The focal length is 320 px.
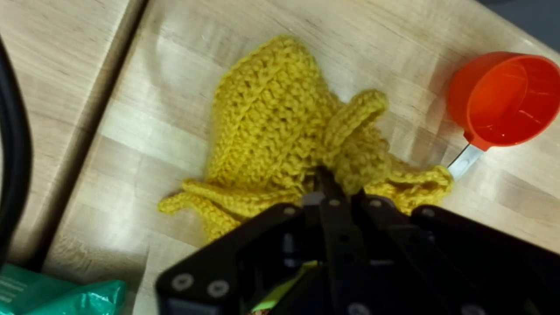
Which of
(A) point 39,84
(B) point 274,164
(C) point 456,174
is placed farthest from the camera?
(C) point 456,174

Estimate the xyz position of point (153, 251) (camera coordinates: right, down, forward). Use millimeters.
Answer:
(-98, 72, 246)

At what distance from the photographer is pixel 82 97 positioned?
22.1cm

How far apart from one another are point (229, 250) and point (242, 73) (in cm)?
12.4

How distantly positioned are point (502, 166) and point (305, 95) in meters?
0.192

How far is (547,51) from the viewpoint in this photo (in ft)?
0.827

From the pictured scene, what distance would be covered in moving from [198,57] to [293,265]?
6.41 inches

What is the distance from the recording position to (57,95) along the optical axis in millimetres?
219

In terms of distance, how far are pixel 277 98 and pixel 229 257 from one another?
115 mm

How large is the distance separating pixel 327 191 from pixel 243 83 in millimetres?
87

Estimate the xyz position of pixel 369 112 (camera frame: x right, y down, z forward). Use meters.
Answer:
(0.047, -0.024, 0.171)

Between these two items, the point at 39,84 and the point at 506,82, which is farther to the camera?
the point at 506,82

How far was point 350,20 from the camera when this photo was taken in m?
0.230

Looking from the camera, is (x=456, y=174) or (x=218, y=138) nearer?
(x=218, y=138)

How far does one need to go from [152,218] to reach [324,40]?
0.183m

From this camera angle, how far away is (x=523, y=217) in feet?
0.913

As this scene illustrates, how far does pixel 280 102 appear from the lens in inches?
7.45

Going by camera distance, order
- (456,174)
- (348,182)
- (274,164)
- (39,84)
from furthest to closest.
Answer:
(456,174) > (39,84) > (274,164) > (348,182)

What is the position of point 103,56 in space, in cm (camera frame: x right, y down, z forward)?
(-12.0, -6.9, 21.7)

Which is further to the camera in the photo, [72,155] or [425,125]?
[425,125]

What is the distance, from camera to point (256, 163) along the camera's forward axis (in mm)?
195

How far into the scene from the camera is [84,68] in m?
0.217

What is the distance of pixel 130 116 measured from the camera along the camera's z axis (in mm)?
227
